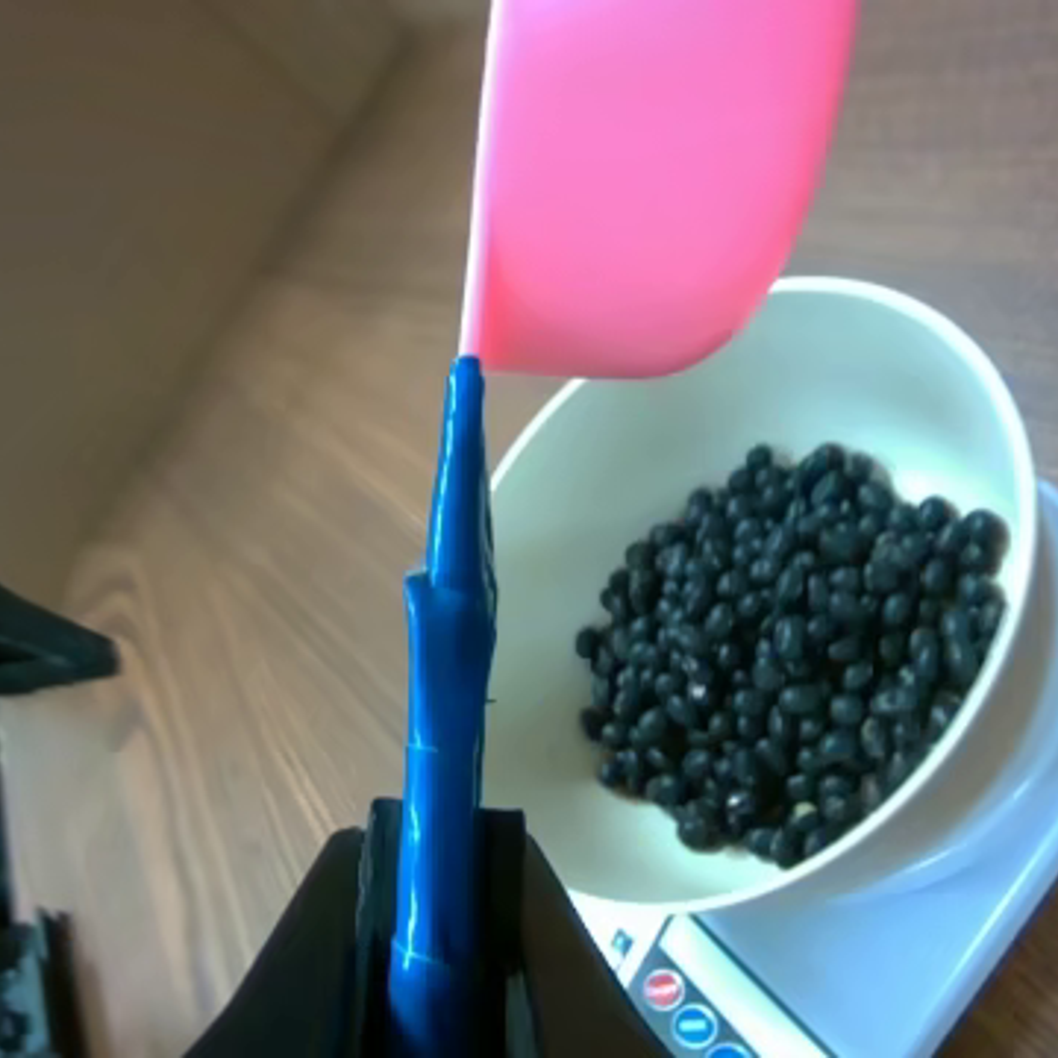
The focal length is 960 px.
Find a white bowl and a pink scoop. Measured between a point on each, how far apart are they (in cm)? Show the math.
White bowl: at (850, 368), depth ≈ 25.9 cm
Pink scoop: at (662, 101), depth ≈ 10.5 cm
Offset in the image plane ≈ 8.7 cm
Depth offset = 25.9 − 10.5 = 15.4 cm
Total distance = √(offset in the image plane² + depth offset²) = √(8.7² + 15.4²) = 17.7 cm
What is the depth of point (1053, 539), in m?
0.229
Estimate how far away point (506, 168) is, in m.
0.110
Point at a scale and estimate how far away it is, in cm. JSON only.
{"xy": [844, 974], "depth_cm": 24.2}
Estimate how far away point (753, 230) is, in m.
0.112
